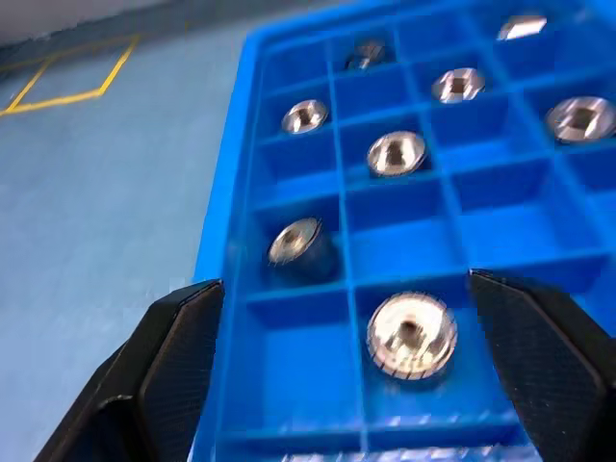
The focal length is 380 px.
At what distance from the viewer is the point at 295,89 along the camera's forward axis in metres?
0.247

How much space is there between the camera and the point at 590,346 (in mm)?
65

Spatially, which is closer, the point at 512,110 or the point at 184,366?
the point at 184,366

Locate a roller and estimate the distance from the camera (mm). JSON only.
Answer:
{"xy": [411, 334], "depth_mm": 158}

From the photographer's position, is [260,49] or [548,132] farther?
[260,49]

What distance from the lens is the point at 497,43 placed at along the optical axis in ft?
0.746

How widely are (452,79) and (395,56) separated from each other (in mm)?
54

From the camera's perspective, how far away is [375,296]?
17.1cm

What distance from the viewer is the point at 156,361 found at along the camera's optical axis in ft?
0.216

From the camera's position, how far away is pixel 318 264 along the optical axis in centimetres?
18.7

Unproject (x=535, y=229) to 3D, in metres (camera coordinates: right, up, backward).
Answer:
(0.116, 0.003, -0.193)

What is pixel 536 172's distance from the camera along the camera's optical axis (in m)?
0.187

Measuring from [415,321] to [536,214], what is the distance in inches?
3.75

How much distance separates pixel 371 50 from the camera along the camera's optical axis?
259mm

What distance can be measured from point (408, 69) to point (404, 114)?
40 millimetres

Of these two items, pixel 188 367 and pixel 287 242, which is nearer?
pixel 188 367

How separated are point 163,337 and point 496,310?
76mm

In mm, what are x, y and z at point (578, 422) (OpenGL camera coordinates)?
(45, -31, -63)
